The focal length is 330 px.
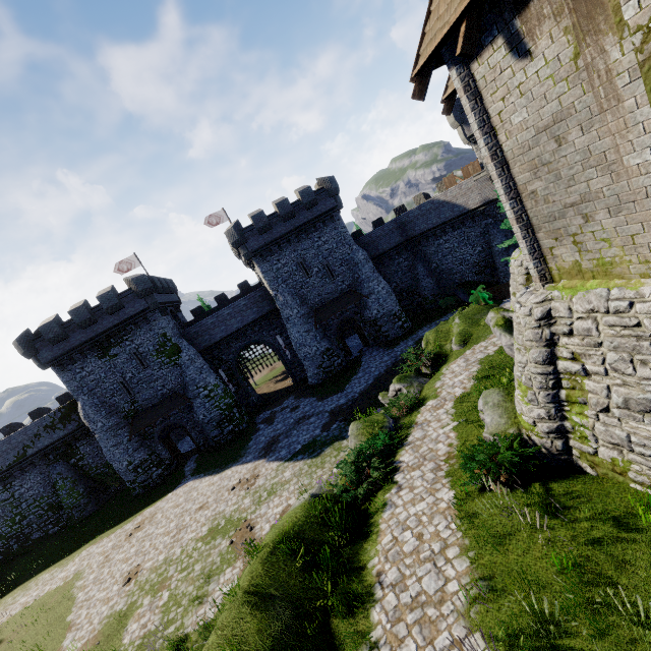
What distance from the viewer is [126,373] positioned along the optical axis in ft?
97.1

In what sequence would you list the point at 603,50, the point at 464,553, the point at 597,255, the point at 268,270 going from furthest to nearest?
the point at 268,270
the point at 464,553
the point at 597,255
the point at 603,50

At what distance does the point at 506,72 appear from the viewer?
6102mm

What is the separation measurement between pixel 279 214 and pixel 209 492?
2384cm

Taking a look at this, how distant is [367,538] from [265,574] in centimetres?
297

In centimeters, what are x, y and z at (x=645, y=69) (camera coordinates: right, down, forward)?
(440, -352, 447)

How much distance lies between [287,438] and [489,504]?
59.3ft

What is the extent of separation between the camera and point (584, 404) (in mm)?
7477

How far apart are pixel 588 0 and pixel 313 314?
2888 centimetres

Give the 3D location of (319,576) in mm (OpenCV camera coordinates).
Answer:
(-146, 6548, 8500)

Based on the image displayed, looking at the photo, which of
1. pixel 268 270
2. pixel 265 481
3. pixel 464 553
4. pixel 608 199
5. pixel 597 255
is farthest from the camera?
pixel 268 270

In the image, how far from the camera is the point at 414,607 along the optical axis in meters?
7.03

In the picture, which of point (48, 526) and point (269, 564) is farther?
point (48, 526)

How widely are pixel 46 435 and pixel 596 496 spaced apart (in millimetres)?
40848

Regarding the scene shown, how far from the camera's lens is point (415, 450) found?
12.4 metres

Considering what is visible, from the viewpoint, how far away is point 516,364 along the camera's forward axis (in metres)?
8.80

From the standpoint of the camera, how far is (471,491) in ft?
29.3

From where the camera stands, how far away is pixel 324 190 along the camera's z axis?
31469mm

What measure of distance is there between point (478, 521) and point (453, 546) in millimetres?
898

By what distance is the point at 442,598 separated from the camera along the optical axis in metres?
6.91

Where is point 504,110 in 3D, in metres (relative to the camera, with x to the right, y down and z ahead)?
(3.57, -4.30, 6.51)

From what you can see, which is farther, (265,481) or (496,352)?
(265,481)

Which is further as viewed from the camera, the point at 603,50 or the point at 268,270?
the point at 268,270
